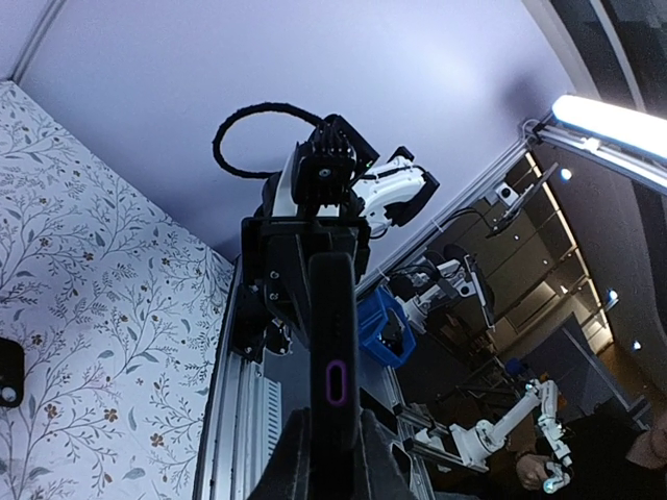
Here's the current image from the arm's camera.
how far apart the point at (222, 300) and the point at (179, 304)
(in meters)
Looks like 0.111 m.

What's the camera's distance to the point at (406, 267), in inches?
About 34.8 in from the camera.

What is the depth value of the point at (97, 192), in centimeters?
56.5 cm or so.

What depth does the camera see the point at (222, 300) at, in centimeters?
Close to 65.5 cm.

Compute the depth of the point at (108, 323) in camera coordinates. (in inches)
Estimated at 16.2 in.

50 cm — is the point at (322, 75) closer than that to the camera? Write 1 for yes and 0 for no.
0

